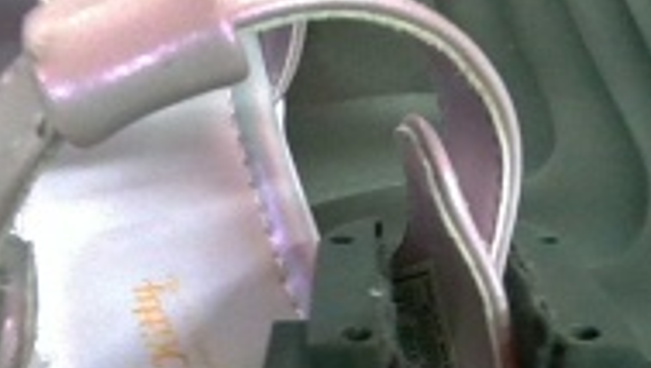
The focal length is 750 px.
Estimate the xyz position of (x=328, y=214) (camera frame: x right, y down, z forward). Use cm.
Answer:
(0.1, 0.6, 13.8)

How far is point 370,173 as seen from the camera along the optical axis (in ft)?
0.476

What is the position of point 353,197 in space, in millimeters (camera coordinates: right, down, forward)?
(5, 3, 142)

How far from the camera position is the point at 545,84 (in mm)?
170

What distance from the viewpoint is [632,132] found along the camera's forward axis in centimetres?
17.0

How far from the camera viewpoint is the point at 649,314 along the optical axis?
15.5 centimetres

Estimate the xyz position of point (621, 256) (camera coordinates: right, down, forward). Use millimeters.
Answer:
(64, 16, 158)

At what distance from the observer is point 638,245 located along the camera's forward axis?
6.31 inches

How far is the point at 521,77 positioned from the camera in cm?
16.9

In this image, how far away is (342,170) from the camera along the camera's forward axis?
14.5cm

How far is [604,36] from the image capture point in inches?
7.01

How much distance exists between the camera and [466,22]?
0.171 m
